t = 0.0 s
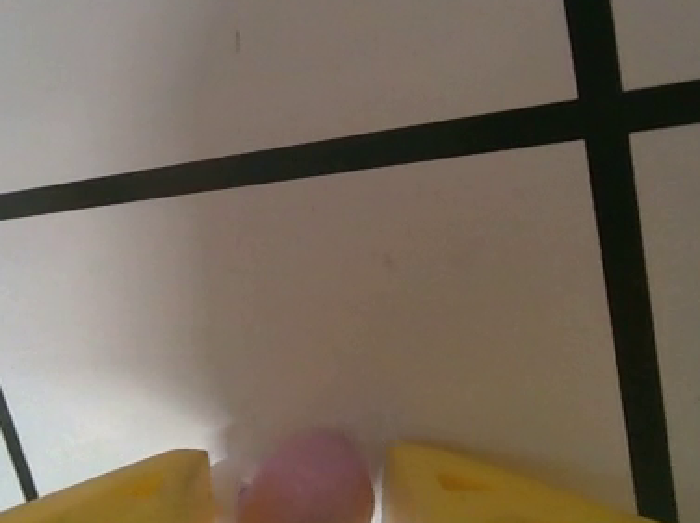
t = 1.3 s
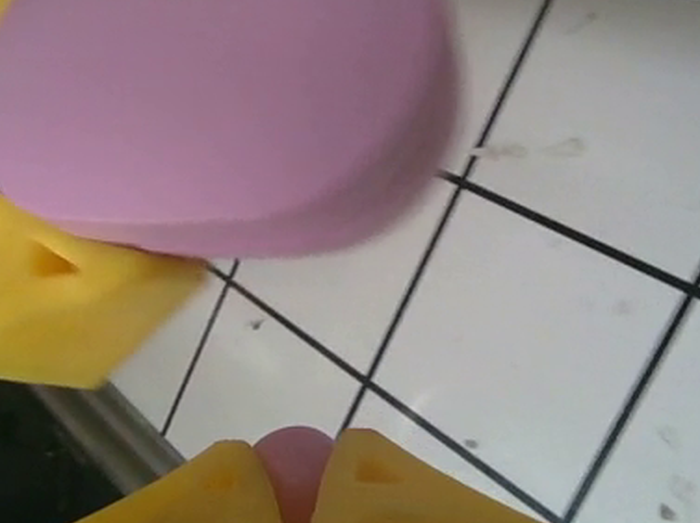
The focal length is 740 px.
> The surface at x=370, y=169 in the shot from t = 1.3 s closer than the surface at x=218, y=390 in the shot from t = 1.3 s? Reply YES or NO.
YES
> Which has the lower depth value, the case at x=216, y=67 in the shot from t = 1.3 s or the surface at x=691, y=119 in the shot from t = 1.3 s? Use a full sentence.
Between the case at x=216, y=67 in the shot from t = 1.3 s and the surface at x=691, y=119 in the shot from t = 1.3 s, the one that comes first in depth is the case at x=216, y=67 in the shot from t = 1.3 s.
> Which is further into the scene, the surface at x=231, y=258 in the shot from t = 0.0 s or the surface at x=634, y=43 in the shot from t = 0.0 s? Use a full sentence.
When the surface at x=231, y=258 in the shot from t = 0.0 s and the surface at x=634, y=43 in the shot from t = 0.0 s are compared by camera distance, the farther is the surface at x=231, y=258 in the shot from t = 0.0 s.
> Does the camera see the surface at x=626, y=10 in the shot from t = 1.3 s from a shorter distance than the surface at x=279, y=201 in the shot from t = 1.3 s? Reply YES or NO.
NO
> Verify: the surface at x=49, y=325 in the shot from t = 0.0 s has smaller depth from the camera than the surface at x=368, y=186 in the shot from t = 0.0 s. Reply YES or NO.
NO
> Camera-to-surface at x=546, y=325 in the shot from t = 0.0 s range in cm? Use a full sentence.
Seen from the camera, the surface at x=546, y=325 in the shot from t = 0.0 s lies at a depth of 8.0 cm.
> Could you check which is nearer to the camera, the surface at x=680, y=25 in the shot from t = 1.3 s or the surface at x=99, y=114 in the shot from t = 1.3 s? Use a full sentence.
Looking at the surface at x=680, y=25 in the shot from t = 1.3 s and the surface at x=99, y=114 in the shot from t = 1.3 s, what sits nearer the lens is the surface at x=99, y=114 in the shot from t = 1.3 s.
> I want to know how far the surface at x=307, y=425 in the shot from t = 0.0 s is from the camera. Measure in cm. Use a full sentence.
The distance between the lens and the surface at x=307, y=425 in the shot from t = 0.0 s is 9.7 cm.
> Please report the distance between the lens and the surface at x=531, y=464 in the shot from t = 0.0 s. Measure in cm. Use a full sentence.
The surface at x=531, y=464 in the shot from t = 0.0 s appears at a camera distance of 8.7 cm.
